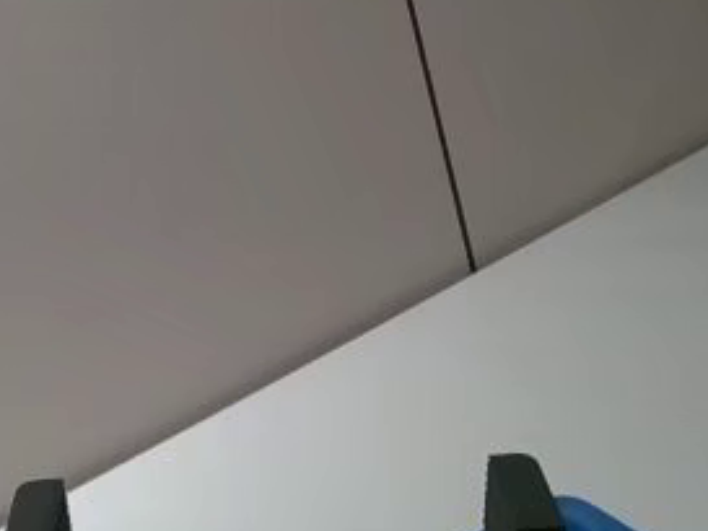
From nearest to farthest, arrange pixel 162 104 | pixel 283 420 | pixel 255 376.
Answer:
pixel 162 104 → pixel 283 420 → pixel 255 376

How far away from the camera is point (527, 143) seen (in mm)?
673

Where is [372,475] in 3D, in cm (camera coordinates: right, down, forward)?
(0.7, 9.9, 50.5)

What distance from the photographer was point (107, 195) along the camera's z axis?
52.0 centimetres

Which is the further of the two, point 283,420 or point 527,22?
point 527,22

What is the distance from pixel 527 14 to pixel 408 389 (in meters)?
0.25

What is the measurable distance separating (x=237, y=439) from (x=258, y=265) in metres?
0.10

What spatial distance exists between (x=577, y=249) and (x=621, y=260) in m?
0.03

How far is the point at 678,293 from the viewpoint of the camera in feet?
1.95

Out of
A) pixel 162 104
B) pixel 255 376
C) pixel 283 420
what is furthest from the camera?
pixel 255 376

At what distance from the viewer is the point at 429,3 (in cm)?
60.5

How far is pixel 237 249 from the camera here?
0.57 meters

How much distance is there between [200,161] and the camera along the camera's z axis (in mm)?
545

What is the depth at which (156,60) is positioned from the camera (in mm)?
518

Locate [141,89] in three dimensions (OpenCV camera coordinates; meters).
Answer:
(-0.110, -0.091, 0.517)

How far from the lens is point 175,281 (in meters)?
0.55

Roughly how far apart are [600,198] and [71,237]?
376mm

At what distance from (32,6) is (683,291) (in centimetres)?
38.2

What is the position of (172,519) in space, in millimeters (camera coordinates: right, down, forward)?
(-89, 123, 505)

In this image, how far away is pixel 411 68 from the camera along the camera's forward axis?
1.995 feet

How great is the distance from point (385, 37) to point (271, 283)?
158 millimetres

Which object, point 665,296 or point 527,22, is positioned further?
point 527,22

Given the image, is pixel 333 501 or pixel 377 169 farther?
pixel 377 169
